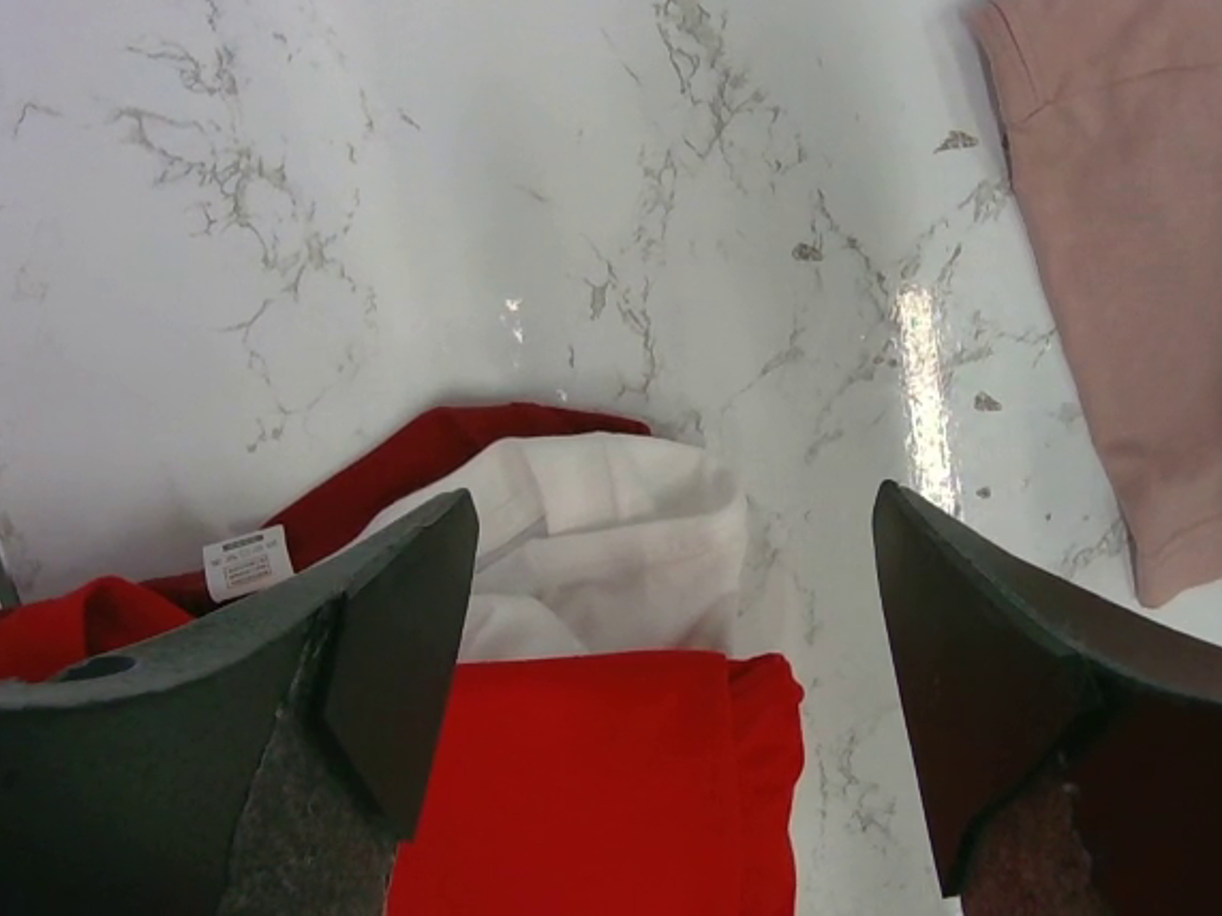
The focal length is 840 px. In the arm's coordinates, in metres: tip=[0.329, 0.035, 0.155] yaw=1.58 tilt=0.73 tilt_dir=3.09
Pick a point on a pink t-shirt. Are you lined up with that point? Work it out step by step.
Pink t-shirt: at (1203, 210)
Spot straight below the gripper: (655, 399)
Error right in the picture ~ 0.194 m
Error up in the picture ~ 0.063 m
Picture right, in the arm's axes = (cos(yaw), sin(yaw)) = (cos(1.58), sin(1.58)) = (-0.009, 1.000)
Picture up, in the arm's axes = (-sin(yaw), cos(yaw)) = (-1.000, -0.009)
Move = error right * picture right + error up * picture up = 0.194 * (-0.009, 1.000) + 0.063 * (-1.000, -0.009) = (-0.065, 0.193) m
Target = tip + move = (0.329, 0.035) + (-0.065, 0.193) = (0.264, 0.228) m
Length of the move = sqrt((-0.065)**2 + 0.193**2) = 0.204 m
Lined up (within 0.02 m)? 0.204 >= 0.02, so no
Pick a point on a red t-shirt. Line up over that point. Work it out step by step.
Red t-shirt: at (604, 788)
Spot straight below the gripper: (655, 399)
Error right in the picture ~ -0.017 m
Error up in the picture ~ -0.089 m
Picture right, in the arm's axes = (cos(yaw), sin(yaw)) = (cos(1.58), sin(1.58)) = (-0.009, 1.000)
Picture up, in the arm's axes = (-sin(yaw), cos(yaw)) = (-1.000, -0.009)
Move = error right * picture right + error up * picture up = -0.017 * (-0.009, 1.000) + (-0.089) * (-1.000, -0.009) = (0.089, -0.016) m
Target = tip + move = (0.329, 0.035) + (0.089, -0.016) = (0.418, 0.019) m
Length of the move = sqrt(0.089**2 + (-0.016)**2) = 0.090 m
Lined up before moving (within 0.02 m)? 0.090 >= 0.02, so no
